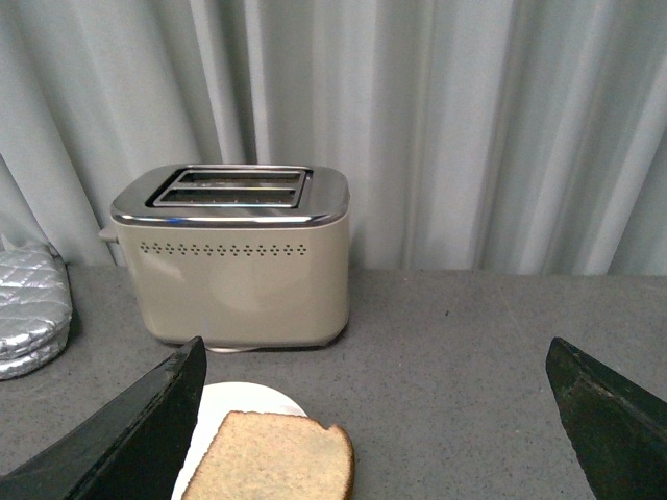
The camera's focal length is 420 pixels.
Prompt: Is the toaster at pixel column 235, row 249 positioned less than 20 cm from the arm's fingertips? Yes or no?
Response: No.

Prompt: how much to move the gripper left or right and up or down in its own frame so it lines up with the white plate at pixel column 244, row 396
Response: 10.1 cm left / 27.1 cm down.

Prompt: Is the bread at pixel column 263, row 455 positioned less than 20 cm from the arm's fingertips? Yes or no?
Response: No.

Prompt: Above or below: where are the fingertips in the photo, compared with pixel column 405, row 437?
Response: Above.

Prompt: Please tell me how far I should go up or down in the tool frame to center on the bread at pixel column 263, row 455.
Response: 26.3 cm down.

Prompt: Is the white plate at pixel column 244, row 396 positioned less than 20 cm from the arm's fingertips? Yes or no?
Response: No.

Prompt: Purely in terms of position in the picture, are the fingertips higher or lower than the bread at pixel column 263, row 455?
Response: Higher.

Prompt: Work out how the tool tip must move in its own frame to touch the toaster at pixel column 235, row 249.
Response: 10.8 cm left / 13.3 cm down / 28.6 cm forward.

